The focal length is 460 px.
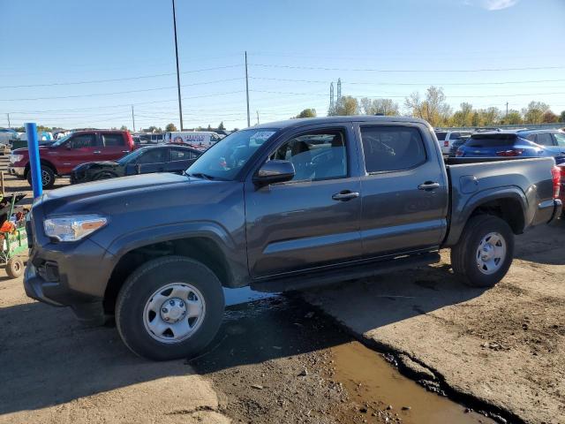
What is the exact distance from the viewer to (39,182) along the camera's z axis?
7.54 meters

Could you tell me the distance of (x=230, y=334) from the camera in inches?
163

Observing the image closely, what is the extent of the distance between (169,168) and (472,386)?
24.8ft

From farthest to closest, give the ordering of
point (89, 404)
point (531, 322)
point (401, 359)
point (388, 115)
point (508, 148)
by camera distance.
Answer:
1. point (508, 148)
2. point (388, 115)
3. point (531, 322)
4. point (401, 359)
5. point (89, 404)

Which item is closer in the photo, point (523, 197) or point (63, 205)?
point (63, 205)

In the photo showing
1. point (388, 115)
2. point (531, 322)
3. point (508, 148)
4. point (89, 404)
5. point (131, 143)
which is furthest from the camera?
point (131, 143)

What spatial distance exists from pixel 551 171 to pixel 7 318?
6.33m

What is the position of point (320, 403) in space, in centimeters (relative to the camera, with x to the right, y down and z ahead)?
(25, 128, 305)

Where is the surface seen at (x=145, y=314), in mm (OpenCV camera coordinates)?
(-1050, 786, 3484)

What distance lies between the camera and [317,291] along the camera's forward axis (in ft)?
17.0

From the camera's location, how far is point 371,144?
4613 millimetres

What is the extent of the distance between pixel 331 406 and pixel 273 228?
151 centimetres

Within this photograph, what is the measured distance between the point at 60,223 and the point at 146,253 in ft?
2.26

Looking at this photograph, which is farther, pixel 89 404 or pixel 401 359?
pixel 401 359

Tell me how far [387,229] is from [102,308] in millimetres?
2687

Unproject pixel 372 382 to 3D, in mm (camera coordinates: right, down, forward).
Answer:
(664, 1248, 3346)

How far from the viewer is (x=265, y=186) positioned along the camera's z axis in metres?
3.90

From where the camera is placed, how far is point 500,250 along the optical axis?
5266 mm

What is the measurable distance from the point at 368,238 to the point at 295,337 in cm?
117

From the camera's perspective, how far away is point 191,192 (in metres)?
3.68

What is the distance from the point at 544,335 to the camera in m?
4.01

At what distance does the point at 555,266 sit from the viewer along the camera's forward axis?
20.0 feet

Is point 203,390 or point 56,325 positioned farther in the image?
point 56,325
